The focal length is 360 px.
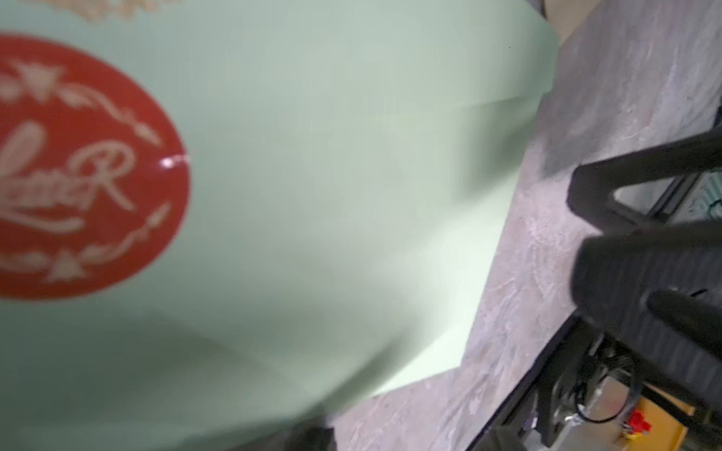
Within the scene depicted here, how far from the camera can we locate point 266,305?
3.06 inches

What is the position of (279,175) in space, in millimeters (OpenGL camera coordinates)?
(-15, 9, -72)

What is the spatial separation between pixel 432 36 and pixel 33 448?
100mm

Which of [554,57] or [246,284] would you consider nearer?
[246,284]

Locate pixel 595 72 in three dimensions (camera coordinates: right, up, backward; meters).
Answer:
(0.095, 0.058, -0.137)

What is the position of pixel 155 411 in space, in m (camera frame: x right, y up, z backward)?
(-0.036, -0.032, -0.070)

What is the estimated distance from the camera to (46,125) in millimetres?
52

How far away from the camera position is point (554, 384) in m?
0.187

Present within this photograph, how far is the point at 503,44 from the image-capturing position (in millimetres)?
99

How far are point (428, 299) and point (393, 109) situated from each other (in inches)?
2.20

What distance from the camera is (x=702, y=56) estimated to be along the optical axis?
229mm

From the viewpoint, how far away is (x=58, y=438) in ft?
0.204

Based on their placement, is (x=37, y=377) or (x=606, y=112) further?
(x=606, y=112)

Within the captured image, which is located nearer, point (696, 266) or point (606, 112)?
point (696, 266)

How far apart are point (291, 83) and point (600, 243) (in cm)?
8.0

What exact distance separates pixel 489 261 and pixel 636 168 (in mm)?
63

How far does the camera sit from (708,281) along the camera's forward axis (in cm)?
7.0

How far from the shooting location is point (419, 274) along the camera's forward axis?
105 millimetres

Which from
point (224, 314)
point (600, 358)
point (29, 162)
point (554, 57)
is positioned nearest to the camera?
point (29, 162)

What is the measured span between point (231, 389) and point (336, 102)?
5.9 cm

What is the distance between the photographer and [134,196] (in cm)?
5.9

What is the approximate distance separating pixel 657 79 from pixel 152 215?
0.244m

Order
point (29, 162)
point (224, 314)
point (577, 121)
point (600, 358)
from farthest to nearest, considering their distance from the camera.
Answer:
point (600, 358)
point (577, 121)
point (224, 314)
point (29, 162)
